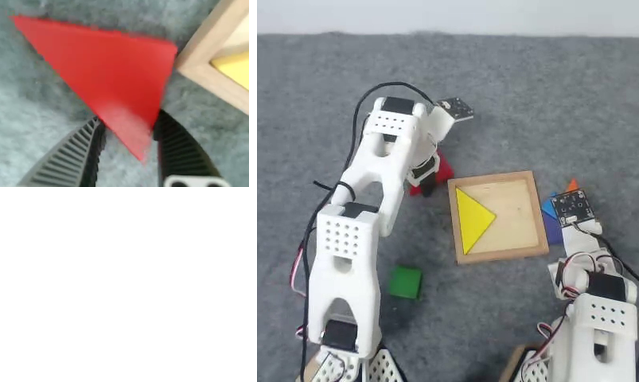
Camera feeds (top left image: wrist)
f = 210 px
| the square wooden tray near column 214, row 70 camera depth | 0.096 m |
| the red triangle near column 110, row 73 camera depth | 0.096 m |
| the spot at pixel column 46, row 31 camera depth | 0.087 m |
| the spot at pixel column 98, row 137 camera depth | 0.107 m |
| the spot at pixel column 126, row 127 camera depth | 0.112 m |
| the spot at pixel column 173, row 79 camera depth | 0.105 m |
| camera-to-spot at pixel column 219, row 33 distance | 0.089 m |
| d(the red triangle near column 110, row 73, the square wooden tray near column 214, row 70) | 0.047 m |
